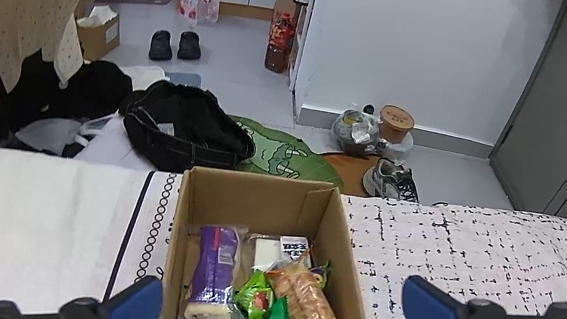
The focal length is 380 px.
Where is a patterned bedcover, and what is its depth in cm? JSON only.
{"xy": [526, 262], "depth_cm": 47.5}
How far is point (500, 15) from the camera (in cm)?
116.2
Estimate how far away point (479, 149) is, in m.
1.564
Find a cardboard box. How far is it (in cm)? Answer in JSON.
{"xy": [266, 204], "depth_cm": 40.1}
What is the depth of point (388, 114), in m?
1.365
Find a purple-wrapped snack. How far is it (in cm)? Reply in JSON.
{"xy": [212, 282], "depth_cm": 33.5}
